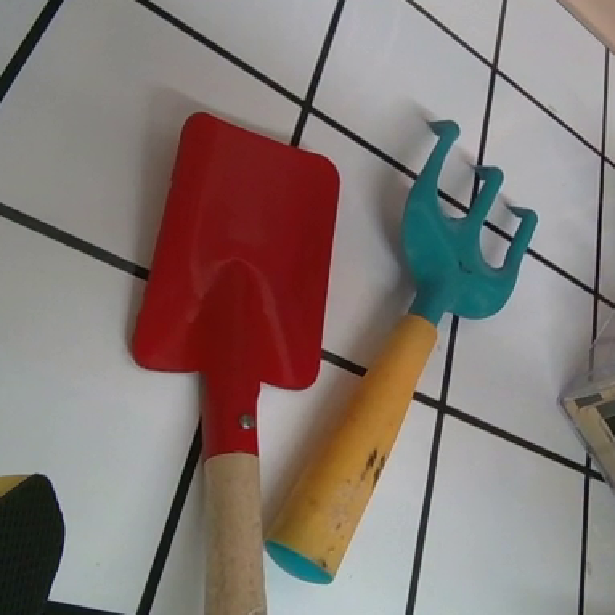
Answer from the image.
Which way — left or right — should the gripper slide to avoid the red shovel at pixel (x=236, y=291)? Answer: right
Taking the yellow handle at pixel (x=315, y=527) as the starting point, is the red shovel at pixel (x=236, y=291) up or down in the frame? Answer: up
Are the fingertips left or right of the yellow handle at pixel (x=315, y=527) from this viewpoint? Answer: right
